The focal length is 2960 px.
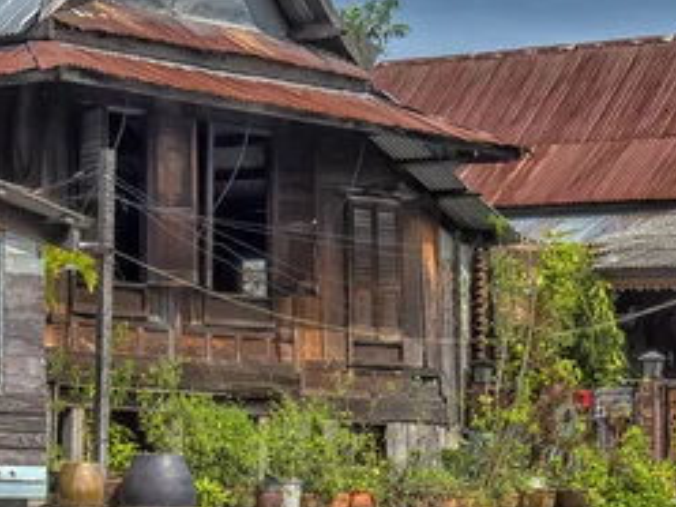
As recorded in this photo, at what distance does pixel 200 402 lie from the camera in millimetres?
29717

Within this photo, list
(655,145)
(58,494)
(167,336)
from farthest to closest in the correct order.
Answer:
1. (655,145)
2. (167,336)
3. (58,494)

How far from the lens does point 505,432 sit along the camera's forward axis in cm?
3137

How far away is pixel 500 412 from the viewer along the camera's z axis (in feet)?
106

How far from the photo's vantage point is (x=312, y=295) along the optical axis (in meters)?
33.6

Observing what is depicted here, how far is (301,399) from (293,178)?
2.68 meters

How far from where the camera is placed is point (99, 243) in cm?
2763

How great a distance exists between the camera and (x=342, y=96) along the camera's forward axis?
111 ft

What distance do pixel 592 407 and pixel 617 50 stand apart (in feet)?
44.3

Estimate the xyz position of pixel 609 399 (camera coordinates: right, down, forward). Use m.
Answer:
(2.96, 1.59, 32.25)

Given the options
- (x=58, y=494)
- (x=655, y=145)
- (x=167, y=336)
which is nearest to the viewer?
(x=58, y=494)

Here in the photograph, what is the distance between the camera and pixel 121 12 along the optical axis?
3238 centimetres

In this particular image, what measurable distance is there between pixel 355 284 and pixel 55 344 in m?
4.94

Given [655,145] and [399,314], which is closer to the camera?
[399,314]

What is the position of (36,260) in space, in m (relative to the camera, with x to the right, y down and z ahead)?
(-2.64, 0.06, 26.26)

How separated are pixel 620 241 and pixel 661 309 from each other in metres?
2.36

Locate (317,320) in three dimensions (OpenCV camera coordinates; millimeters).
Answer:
(-231, 756, 33576)

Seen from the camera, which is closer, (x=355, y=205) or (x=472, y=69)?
(x=355, y=205)

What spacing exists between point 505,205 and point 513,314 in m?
5.84

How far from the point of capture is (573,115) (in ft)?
145

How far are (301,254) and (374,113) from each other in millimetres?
1821

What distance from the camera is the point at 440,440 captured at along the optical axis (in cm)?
3480

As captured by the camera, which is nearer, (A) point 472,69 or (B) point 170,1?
(B) point 170,1
